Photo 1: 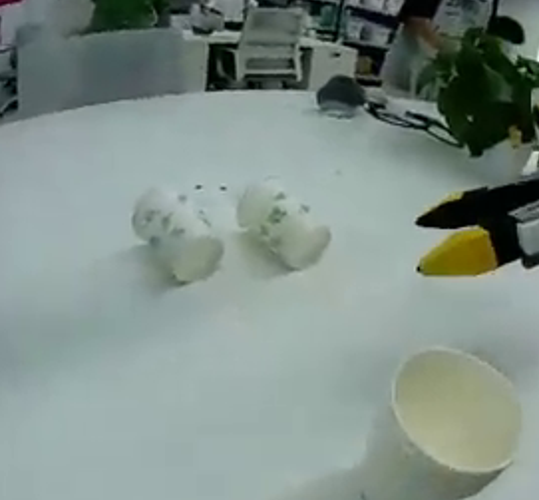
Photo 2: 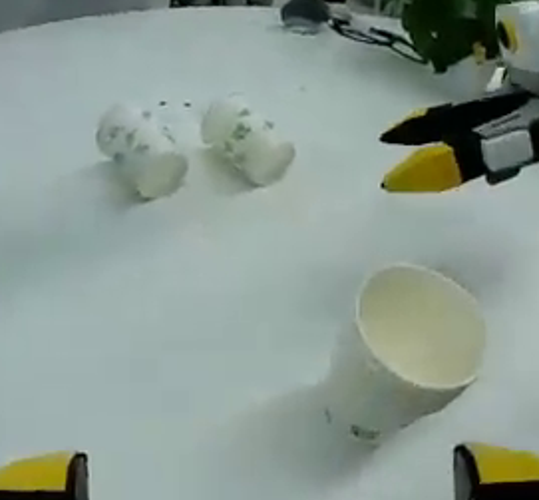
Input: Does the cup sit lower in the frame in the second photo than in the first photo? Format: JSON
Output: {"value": "no"}
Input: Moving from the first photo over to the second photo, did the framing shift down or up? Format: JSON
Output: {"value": "down"}
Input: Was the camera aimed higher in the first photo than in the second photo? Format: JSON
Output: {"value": "yes"}
